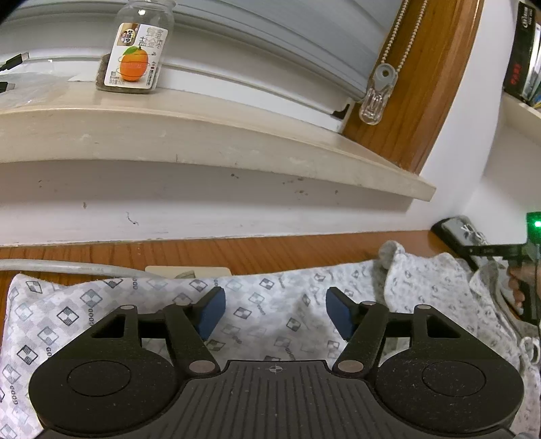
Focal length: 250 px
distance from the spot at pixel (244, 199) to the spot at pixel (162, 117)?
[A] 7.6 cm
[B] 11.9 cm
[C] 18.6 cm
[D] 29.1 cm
B
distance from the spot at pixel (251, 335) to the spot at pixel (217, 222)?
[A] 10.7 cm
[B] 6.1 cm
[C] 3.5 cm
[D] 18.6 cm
A
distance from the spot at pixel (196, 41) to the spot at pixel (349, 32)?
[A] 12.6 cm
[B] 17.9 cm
B
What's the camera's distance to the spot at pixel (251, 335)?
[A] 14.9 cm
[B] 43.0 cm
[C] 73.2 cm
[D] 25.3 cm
A
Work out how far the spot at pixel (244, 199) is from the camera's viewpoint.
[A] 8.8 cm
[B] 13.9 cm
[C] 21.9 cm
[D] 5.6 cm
C
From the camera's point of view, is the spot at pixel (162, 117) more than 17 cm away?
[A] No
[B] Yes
A
